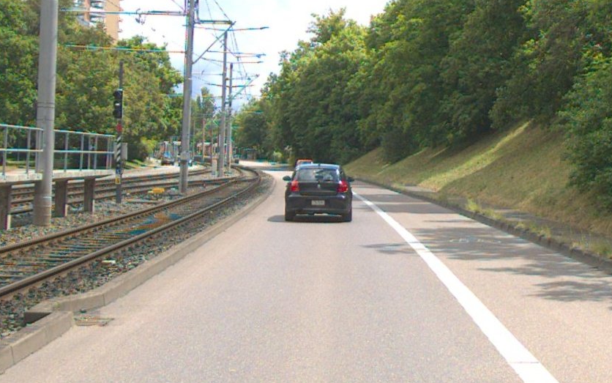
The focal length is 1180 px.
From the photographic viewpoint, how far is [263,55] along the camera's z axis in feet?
172

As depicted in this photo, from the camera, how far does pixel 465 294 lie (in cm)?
1372

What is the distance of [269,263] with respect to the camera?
1782 cm

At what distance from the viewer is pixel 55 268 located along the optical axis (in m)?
17.1

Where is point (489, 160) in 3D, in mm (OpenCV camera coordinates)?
(9095, -1462, 58121)

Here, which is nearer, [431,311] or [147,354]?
[147,354]

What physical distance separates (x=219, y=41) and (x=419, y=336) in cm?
4289

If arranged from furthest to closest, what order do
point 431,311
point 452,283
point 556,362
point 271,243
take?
point 271,243
point 452,283
point 431,311
point 556,362

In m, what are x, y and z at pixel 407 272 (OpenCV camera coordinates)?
(1.42, 1.09, 16.53)

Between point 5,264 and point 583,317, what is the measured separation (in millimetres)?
8913

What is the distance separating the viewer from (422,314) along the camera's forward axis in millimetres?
12010

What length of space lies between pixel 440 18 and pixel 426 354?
7033 centimetres

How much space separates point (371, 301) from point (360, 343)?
3124 mm

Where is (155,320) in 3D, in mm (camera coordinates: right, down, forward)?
(-1440, 1178, 11526)

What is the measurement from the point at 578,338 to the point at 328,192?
1886cm

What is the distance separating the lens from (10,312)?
1174cm

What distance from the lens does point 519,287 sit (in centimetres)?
1456

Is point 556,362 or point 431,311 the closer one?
point 556,362

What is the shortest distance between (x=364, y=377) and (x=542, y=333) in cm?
263

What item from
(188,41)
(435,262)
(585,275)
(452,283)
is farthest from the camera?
(188,41)

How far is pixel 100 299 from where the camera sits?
1236cm

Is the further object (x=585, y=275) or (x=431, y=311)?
(x=585, y=275)

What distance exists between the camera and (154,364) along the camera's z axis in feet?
29.6
